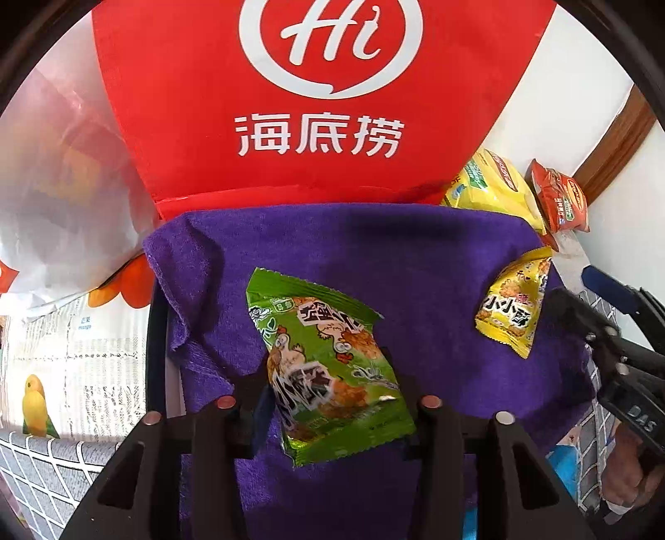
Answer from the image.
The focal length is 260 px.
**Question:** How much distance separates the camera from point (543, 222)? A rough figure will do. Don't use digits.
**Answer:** nine inches

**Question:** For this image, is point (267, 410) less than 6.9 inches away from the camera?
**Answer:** yep

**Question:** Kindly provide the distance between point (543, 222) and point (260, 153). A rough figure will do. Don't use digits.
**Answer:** thirteen inches

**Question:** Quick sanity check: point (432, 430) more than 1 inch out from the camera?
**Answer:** yep

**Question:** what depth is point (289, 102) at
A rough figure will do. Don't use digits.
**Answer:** four inches

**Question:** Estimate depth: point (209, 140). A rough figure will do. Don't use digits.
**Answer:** four inches

